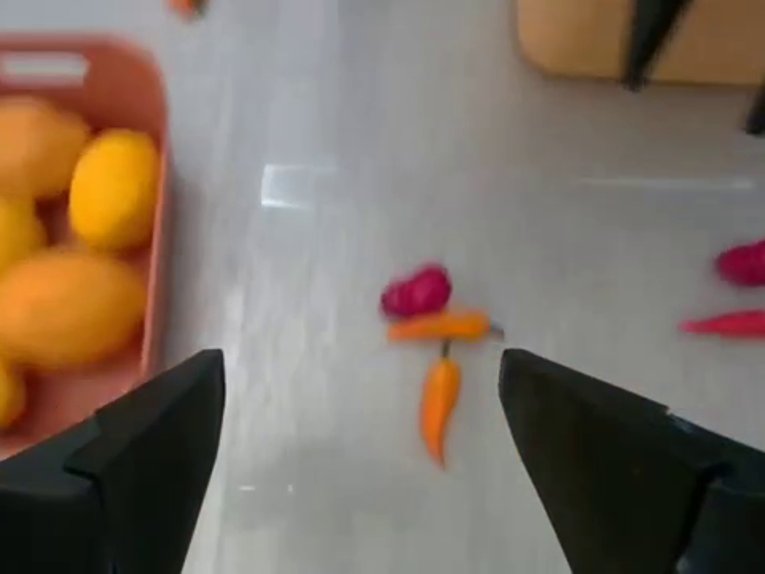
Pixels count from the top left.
**Is the yellow-orange round fruit at (16, 141) rightward of where the gripper currently is?**
No.

**Is the red chili at (756, 263) rightward of where the gripper currently is?**
Yes.

**Ignoring left-right and up-down, how far ahead of the fingers along the gripper's axis is the red chili at (756, 263) in m?**
Close to 0.170 metres.

**if the hand moves 0.4 metres straight ahead, does it still fall short of the yellow-orange round fruit at (16, 141)**
No.

